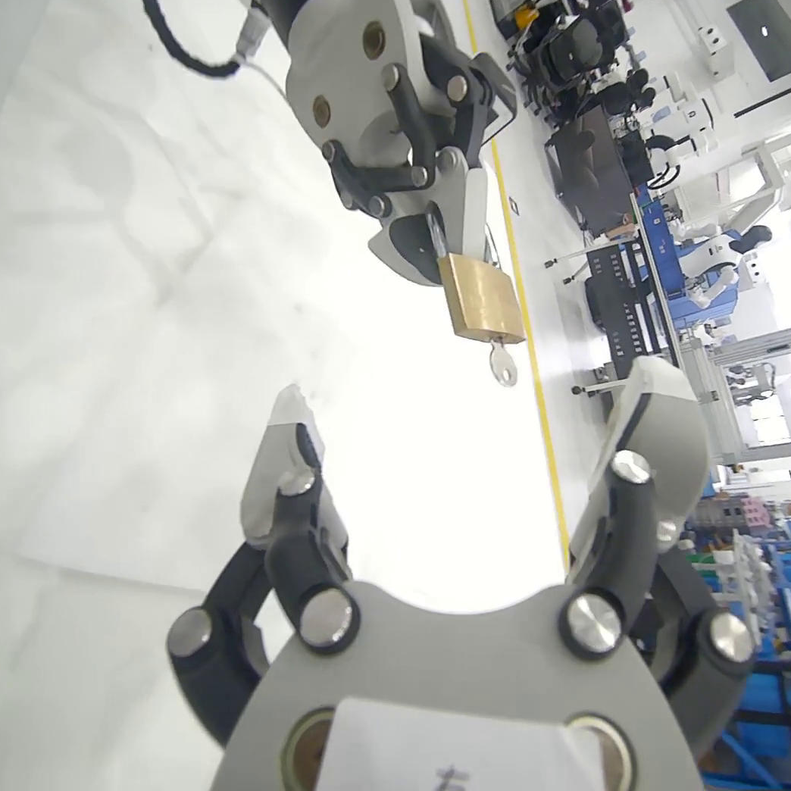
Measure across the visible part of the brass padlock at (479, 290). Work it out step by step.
True size ≈ 3.7 cm
Endpoints: (472, 258), (492, 342)
Size in pixels = √((492 - 472)² + (342 - 258)²) = 86 px
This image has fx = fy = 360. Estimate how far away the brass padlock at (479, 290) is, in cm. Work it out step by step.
Depth = focal length × true size / size in pixels = 360 × 3.7 / 86 = 15.5 cm
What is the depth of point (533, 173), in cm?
342.7
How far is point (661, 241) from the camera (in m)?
2.552
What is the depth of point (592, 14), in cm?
314.7
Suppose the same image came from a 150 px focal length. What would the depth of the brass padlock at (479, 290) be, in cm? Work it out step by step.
Depth = focal length × true size / size in pixels = 150 × 3.7 / 86 = 6.5 cm
